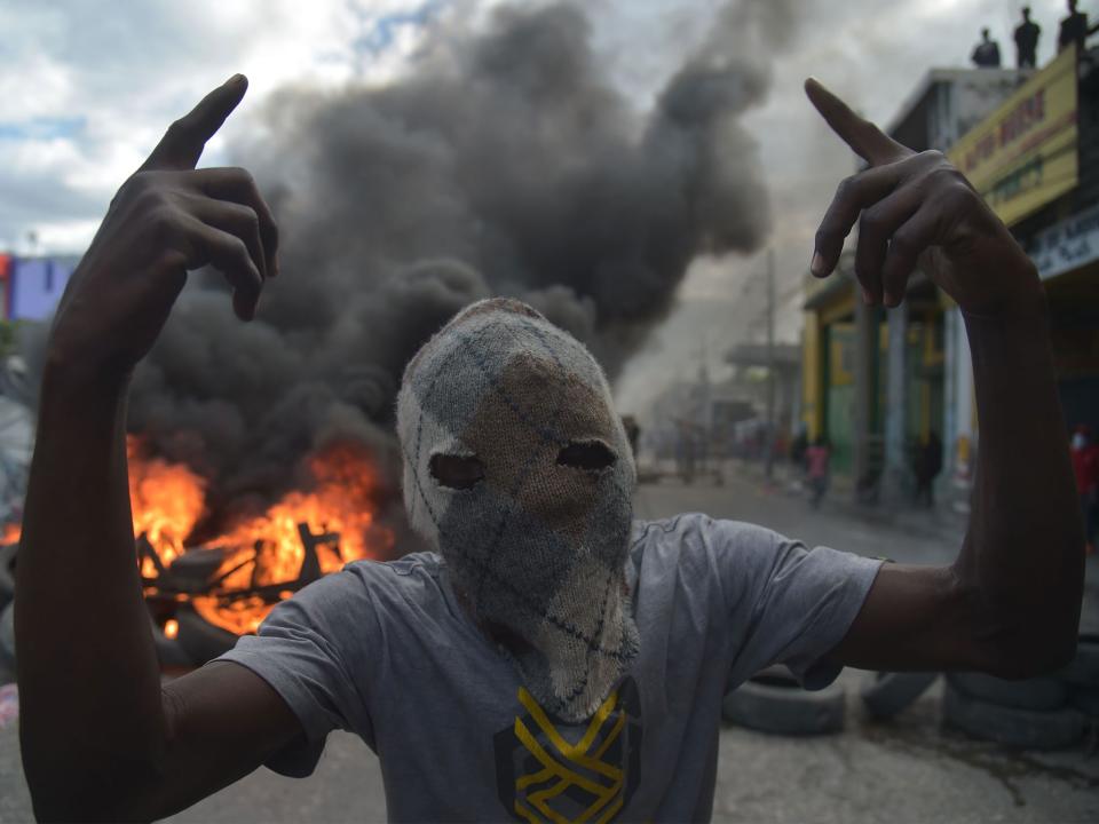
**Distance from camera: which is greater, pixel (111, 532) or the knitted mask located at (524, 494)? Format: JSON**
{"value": "knitted mask located at (524, 494)"}

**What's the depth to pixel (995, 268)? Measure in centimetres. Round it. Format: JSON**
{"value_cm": 88}

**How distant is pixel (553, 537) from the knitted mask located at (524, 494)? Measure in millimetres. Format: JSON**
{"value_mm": 42}

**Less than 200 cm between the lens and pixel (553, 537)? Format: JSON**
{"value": true}

